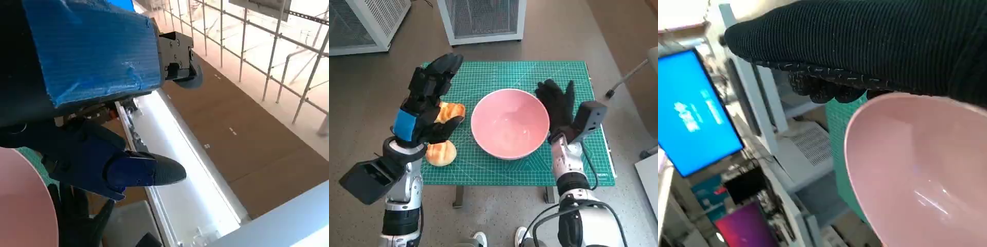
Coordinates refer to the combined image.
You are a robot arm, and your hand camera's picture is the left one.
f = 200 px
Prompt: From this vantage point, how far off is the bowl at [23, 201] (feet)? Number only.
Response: 1.0

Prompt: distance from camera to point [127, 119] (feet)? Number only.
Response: 9.9

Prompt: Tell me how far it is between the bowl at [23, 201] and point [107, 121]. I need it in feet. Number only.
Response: 8.3

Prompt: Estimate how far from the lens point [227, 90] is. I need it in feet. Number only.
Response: 9.5

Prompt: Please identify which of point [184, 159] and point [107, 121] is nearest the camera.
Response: point [184, 159]

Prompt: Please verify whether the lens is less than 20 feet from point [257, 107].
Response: Yes

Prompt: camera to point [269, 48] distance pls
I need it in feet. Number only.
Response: 9.5

